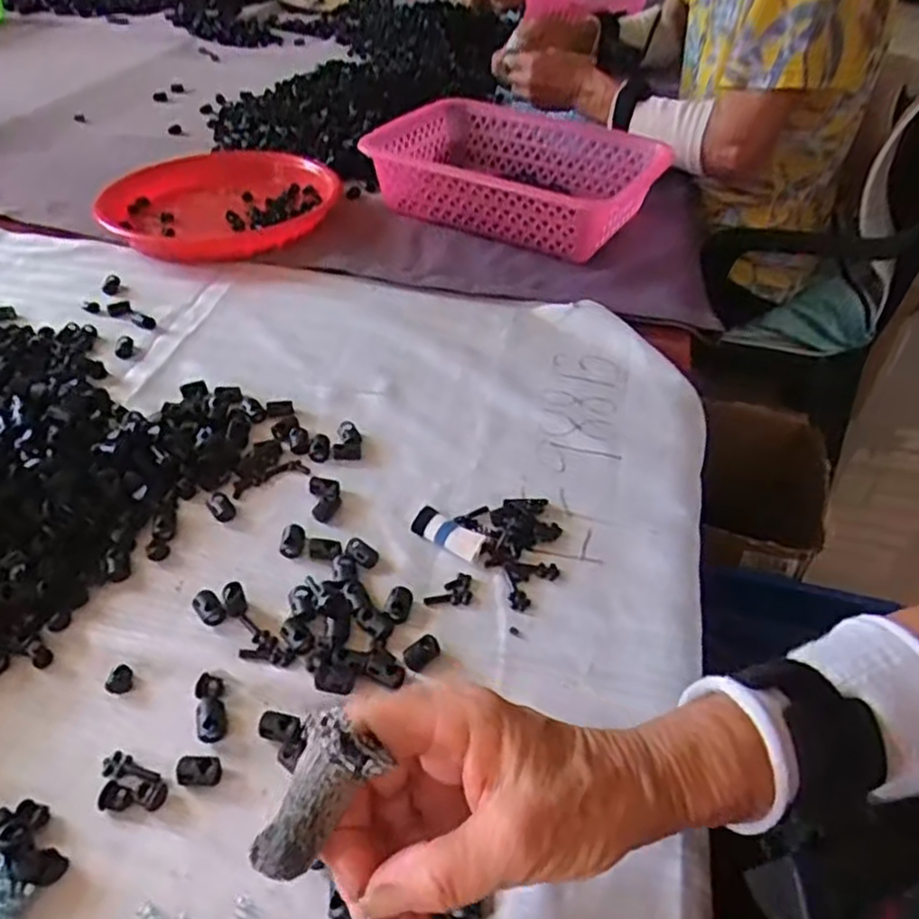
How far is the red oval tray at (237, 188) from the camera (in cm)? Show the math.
Edge pixels: (91, 209), (341, 194)
True size ≈ 25.9 cm
Size in the image = √((341 - 91)² + (209 - 194)²) = 250 px
Focal length ≈ 710 px
Distance from the camera = focal length · true size / size in the image = 710 · 25.9 / 250 = 73.6 cm
